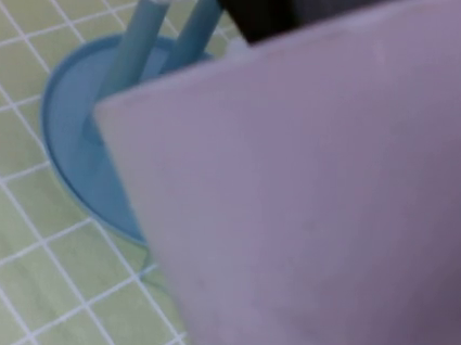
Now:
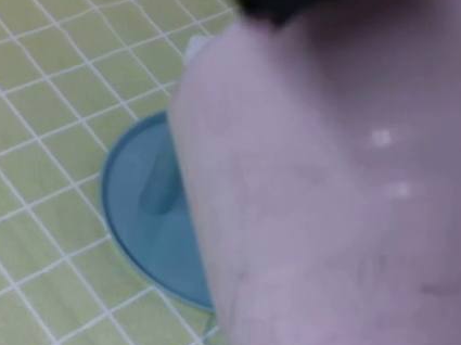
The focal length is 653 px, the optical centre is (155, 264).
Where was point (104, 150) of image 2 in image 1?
[47, 71]
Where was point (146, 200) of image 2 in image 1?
[89, 128]
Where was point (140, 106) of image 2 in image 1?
[88, 28]
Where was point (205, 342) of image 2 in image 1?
[142, 278]
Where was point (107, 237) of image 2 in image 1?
[46, 163]
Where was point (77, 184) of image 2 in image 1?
[16, 105]
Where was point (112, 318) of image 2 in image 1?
[46, 248]
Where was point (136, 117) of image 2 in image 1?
[82, 40]
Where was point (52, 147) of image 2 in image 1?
out of view
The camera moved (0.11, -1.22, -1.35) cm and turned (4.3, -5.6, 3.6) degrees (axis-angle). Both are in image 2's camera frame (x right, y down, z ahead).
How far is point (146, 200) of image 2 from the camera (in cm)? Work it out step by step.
In image 1: (89, 128)
Lens distortion: small
With the camera's turn undone = (89, 128) rotated by (-4.3, 5.6, -3.6) degrees = (147, 181)
Parallax in y = 181 - 200 = -19 px
Pixels from centre = 181 - 264 = -83 px
Depth = (focal length × move down - pixels from centre × move ahead) / parallax = (653 × (-1.22) - (-83) × (-1.35)) / (-19) = (-796.66 - 112.05) / (-19) = -908.71 / (-19) = 47.8 cm
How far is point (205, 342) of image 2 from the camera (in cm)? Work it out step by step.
In image 1: (142, 278)
Lens distortion: small
With the camera's turn undone = (142, 278) rotated by (-4.3, 5.6, -3.6) degrees = (208, 326)
Parallax in y = 326 - 342 = -16 px
Pixels from centre = 326 - 264 = 62 px
Depth = (focal length × move down - pixels from centre × move ahead) / parallax = (653 × (-1.22) - 62 × (-1.35)) / (-16) = (-796.66 - (-83.7)) / (-16) = -712.96 / (-16) = 44.6 cm
